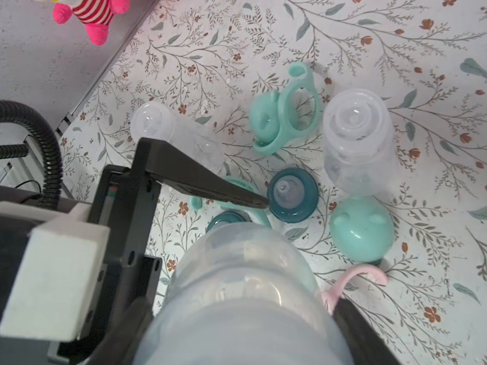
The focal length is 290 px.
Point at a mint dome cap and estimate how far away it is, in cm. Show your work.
Location: (362, 230)
Opposite edges: (341, 252), (381, 205)
Size in pixels = sqrt((381 - 341)**2 + (252 - 205)**2) = 62 px
Real size ~ 6.3 cm
Depth = focal length * real size / size in pixels = 290 * 6.3 / 62 = 29.5 cm
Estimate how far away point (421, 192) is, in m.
0.327
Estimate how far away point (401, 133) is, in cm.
35.4
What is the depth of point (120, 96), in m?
0.578
